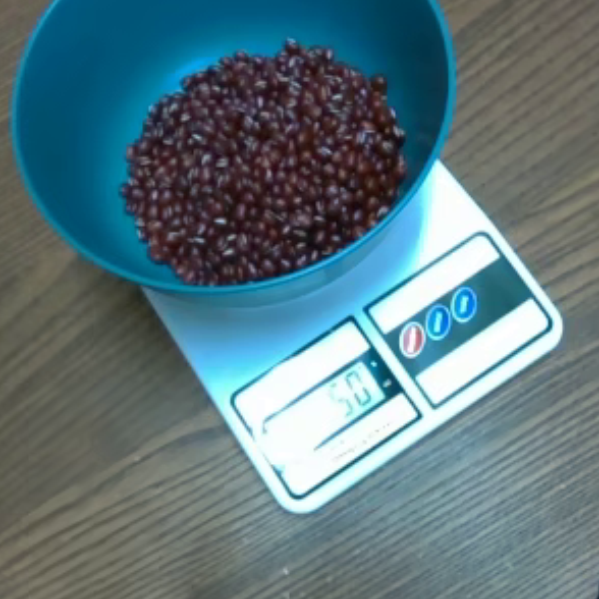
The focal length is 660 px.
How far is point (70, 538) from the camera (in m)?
0.311
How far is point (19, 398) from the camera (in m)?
0.332
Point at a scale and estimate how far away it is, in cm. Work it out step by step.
Pixel: (337, 369)
Edges: (219, 408), (496, 229)
Span in the image = √((496 − 219)² + (408 − 229)²) = 330 px
True span ≈ 15.2 cm
Depth = focal length × true span / span in the image = 660 × 15.2 / 330 = 30.4 cm
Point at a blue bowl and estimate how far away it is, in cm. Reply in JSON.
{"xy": [119, 43], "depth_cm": 29.3}
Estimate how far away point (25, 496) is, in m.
0.319
